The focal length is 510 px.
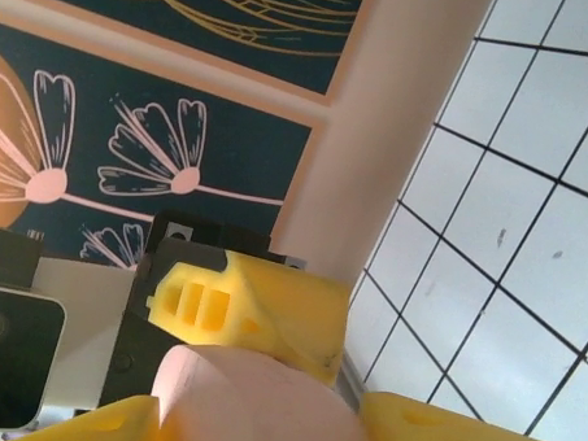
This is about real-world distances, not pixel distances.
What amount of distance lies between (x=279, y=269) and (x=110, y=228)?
1.890ft

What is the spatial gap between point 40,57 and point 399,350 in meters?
0.515

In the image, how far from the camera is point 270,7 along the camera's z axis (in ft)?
1.976

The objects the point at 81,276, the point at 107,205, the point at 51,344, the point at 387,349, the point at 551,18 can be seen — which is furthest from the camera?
the point at 107,205

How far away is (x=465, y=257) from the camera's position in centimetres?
51.5

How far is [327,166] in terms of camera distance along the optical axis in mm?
688

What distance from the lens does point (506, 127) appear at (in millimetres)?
508

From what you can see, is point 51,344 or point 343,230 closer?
point 51,344

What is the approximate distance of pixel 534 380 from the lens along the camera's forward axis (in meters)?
0.407

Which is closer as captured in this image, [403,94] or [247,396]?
[247,396]

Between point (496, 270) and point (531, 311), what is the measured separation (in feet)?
0.173

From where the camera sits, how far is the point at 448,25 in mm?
647

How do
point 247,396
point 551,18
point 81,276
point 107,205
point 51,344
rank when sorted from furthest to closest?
point 107,205 > point 551,18 > point 81,276 > point 51,344 > point 247,396

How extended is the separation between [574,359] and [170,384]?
37.2 cm

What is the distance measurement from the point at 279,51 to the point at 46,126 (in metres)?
0.292

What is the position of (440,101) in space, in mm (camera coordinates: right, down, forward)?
(171, -139, 620)

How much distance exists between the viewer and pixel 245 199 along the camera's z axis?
683mm

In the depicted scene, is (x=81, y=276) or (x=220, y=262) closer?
(x=220, y=262)

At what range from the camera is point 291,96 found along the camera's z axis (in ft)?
2.124

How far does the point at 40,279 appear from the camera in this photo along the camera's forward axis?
0.161 metres

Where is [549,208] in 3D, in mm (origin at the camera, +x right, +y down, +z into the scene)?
(209, -10, 437)

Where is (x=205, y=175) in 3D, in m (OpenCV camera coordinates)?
(-0.115, -0.058, 0.658)

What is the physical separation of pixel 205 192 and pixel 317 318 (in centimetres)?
56.5
